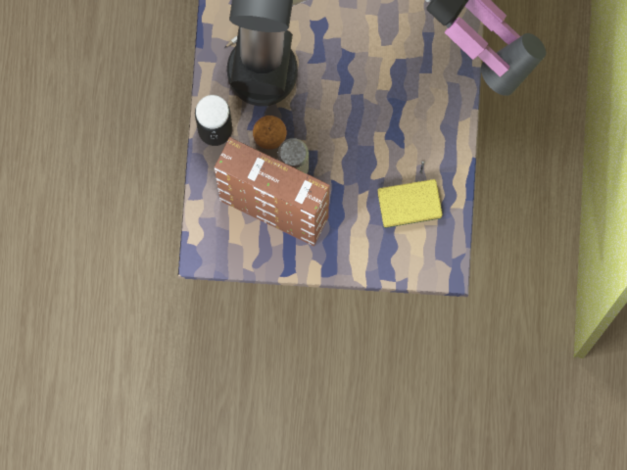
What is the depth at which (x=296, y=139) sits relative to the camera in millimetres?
4742

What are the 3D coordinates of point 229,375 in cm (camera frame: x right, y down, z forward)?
(-16.8, 28.1, 546.7)

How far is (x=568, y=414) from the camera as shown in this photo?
17.896ft

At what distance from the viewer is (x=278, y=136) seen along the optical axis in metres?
4.827

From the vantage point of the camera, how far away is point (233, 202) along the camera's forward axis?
4799mm

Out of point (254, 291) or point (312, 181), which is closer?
point (312, 181)

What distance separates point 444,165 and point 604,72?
0.496 metres

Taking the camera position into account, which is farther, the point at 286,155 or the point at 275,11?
the point at 286,155

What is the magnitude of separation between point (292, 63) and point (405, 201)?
319 millimetres

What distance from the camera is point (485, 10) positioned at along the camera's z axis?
455.8cm

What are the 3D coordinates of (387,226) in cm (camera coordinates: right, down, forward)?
(13.1, -1.5, 483.9)

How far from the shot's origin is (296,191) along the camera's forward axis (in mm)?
4549

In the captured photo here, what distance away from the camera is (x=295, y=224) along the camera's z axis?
4.718 meters

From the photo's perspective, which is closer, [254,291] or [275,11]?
[275,11]

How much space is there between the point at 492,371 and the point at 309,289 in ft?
1.322

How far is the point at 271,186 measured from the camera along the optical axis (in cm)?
455.0

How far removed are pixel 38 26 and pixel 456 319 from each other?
3.420 feet
